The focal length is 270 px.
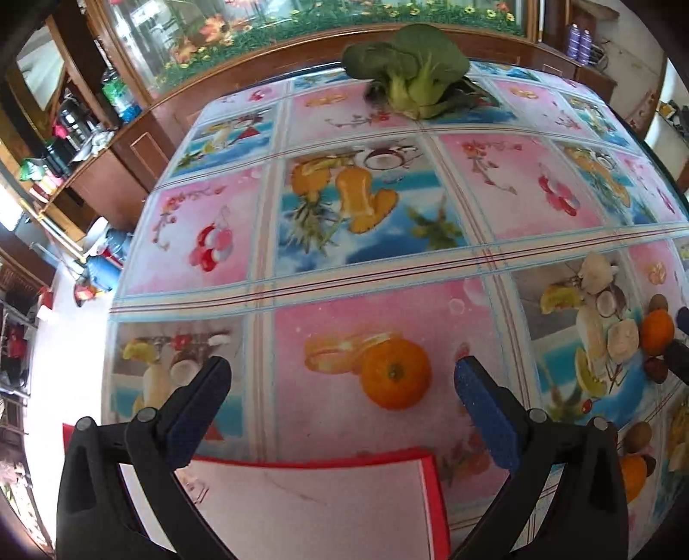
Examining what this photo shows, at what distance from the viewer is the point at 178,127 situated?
0.852 metres

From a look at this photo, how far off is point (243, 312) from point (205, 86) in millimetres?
1085

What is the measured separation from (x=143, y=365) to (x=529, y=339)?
0.807 ft

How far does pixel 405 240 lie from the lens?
0.518ft

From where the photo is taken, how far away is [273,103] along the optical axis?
288 millimetres

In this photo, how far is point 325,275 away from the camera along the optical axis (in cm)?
15.6

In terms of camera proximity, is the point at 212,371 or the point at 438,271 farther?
the point at 438,271

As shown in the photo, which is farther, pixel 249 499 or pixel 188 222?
pixel 188 222

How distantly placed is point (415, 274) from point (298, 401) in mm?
95

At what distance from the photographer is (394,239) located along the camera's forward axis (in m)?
0.160

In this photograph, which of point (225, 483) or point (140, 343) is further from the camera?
point (140, 343)

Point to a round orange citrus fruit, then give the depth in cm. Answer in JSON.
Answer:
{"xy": [395, 372], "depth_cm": 12.5}

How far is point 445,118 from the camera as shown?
0.216 meters

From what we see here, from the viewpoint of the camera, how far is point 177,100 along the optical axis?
732mm

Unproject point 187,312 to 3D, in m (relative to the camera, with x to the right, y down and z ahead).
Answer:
(-0.106, 0.020, 0.160)

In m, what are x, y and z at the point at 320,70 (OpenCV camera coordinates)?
(-0.034, -0.339, 0.319)

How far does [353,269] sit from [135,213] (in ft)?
4.724

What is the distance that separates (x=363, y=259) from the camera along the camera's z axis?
0.515ft
